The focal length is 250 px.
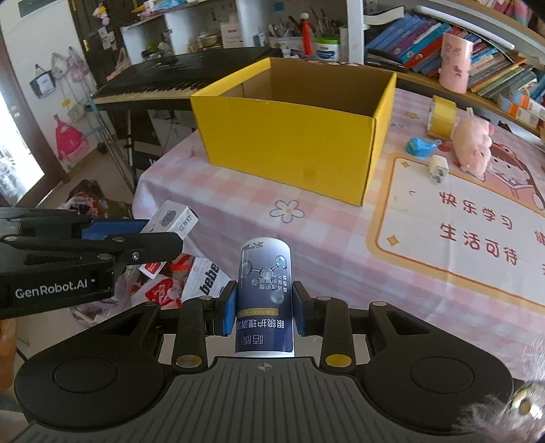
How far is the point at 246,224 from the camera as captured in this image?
304mm

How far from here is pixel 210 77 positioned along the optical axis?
650mm

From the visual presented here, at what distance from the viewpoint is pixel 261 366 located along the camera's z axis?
56mm

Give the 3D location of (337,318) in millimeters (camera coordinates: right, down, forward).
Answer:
(24, 30, 78)

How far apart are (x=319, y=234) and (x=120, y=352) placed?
0.240 meters

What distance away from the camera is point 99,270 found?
0.090m

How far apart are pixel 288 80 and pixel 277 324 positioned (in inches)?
17.34

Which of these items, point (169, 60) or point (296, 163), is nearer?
point (296, 163)

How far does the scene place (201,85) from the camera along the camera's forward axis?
0.625 metres

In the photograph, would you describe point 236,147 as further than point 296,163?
Yes

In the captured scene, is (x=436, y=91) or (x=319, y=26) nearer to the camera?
(x=436, y=91)

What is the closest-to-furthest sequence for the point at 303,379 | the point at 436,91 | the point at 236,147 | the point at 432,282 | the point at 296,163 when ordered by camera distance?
the point at 303,379, the point at 432,282, the point at 296,163, the point at 236,147, the point at 436,91

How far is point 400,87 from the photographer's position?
0.575 metres

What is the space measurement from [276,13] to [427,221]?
1.006m

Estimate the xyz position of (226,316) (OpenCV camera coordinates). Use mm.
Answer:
(-15, 36, 98)

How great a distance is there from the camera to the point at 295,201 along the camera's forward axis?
0.307 metres

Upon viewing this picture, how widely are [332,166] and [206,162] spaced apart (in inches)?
8.12

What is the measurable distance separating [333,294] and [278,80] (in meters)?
0.385

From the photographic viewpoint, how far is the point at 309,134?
0.816 feet

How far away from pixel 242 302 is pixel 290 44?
3.038 ft

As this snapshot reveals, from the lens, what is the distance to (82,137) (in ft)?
5.902

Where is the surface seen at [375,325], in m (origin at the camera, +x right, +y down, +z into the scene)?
(0.037, 0.032, 0.074)

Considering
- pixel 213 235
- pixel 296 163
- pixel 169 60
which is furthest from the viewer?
pixel 169 60
